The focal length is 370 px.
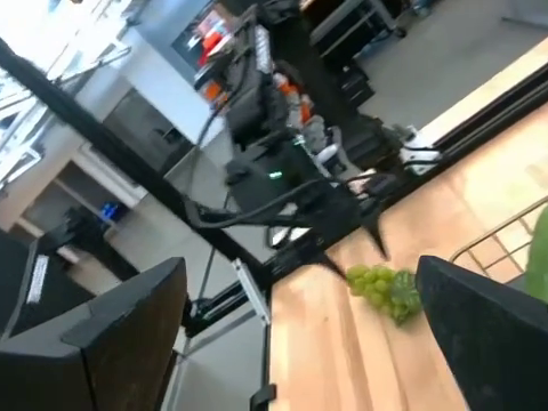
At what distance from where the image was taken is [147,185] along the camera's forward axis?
70.1 centimetres

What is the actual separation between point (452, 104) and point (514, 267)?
226.3 cm

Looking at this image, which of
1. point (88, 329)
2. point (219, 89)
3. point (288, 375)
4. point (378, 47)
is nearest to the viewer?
point (88, 329)

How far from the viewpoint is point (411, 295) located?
19.96 inches

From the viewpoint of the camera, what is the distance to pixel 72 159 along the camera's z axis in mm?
4809

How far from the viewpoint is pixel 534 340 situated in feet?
0.216

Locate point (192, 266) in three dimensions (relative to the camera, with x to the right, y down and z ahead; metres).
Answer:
(-0.824, 0.615, 3.693)

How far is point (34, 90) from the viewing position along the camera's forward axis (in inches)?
23.95

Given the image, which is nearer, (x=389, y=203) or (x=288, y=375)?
(x=288, y=375)

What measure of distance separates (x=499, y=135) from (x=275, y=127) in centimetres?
45.3

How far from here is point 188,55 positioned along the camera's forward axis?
481.0 cm

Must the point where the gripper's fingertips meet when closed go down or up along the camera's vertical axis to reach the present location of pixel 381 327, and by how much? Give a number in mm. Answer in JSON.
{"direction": "down", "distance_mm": 160}

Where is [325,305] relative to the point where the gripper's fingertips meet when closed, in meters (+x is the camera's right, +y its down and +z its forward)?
(0.085, 0.160, 0.554)

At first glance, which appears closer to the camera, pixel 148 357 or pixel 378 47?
pixel 148 357

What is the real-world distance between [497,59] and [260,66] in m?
2.534

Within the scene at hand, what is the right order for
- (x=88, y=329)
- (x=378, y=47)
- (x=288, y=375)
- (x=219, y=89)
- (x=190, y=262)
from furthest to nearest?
(x=378, y=47)
(x=190, y=262)
(x=219, y=89)
(x=288, y=375)
(x=88, y=329)

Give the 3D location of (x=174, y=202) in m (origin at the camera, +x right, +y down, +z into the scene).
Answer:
(-0.197, -0.006, 0.721)

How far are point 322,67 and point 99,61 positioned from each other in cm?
507.6

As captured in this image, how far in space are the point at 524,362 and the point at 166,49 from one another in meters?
5.300

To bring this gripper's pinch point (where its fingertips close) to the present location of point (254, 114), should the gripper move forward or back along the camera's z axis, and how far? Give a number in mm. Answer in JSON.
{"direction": "forward", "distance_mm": 313}

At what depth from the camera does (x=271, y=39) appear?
571 mm

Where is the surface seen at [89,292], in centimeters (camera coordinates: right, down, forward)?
(-113.6, 53.7, 222.7)

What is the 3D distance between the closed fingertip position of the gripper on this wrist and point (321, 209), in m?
0.307

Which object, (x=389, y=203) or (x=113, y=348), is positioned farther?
(x=389, y=203)

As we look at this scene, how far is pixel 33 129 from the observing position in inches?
179.97

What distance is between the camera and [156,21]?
4589 millimetres

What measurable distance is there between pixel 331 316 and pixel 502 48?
259.3 centimetres
